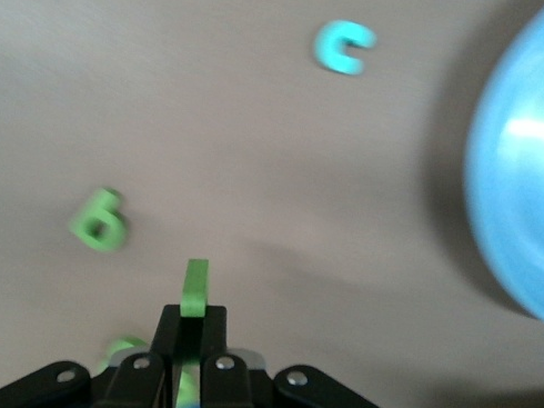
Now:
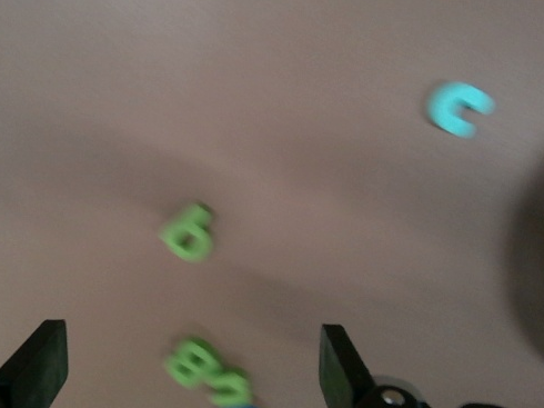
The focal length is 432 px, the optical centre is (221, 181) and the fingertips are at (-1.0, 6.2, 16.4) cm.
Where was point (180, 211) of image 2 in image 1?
[87, 200]
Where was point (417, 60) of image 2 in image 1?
[296, 5]
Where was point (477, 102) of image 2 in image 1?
[360, 38]
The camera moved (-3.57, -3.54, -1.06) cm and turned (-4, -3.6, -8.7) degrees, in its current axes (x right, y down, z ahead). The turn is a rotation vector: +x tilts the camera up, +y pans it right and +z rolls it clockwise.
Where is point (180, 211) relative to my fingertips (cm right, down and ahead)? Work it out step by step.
Match in image 1: (87, 200)
Lens distortion: small
Without the rotation = (87, 200) rotated by (4, 3.6, 8.7) degrees = (117, 152)
Shift in x = 117 - 180 = -63 px
Pixels from centre = 117 - 221 = -104 px
Depth = (focal length * move right - pixels from centre * move ahead) / shift = (432 * (-3.57) - (-104) * (-1.06)) / (-63) = (-1542.24 - 110.24) / (-63) = -1652.48 / (-63) = 26.2 cm
Right of the camera = (x - centre x) * depth / focal length = (180 - 221) * 26.2 / 432 = -2.5 cm
Down from the camera = (y - centre y) * depth / focal length = (211 - 181) * 26.2 / 432 = 1.8 cm
From the fingertips = (right, down, depth) - fingertips = (-2.5, 1.8, 26.2) - (-1.0, 6.2, 16.4) = (-1.5, -4.4, 9.8) cm
Is that point where the fingertips would close? no
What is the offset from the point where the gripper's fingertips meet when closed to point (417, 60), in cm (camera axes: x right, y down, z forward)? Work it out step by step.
Match in image 1: (296, 5)
Lens distortion: small
Without the rotation = (296, 5) rotated by (4, 3.6, 8.7) degrees = (357, -18)
Shift in y = -18 - 60 = -78 px
Pixels from centre = -18 - 181 = -199 px
Depth = (focal length * move down - pixels from centre * move ahead) / shift = (432 * (-3.54) - (-199) * (-1.06)) / (-78) = (-1529.28 - 210.94) / (-78) = -1740.22 / (-78) = 22.3 cm
Right of the camera: about 10.3 cm
Down from the camera: about -6.3 cm
From the fingertips = (right, down, depth) - fingertips = (10.3, -6.3, 22.3) - (-1.0, 6.2, 16.4) = (11.3, -12.5, 5.9) cm
Is that point where the fingertips would close? no
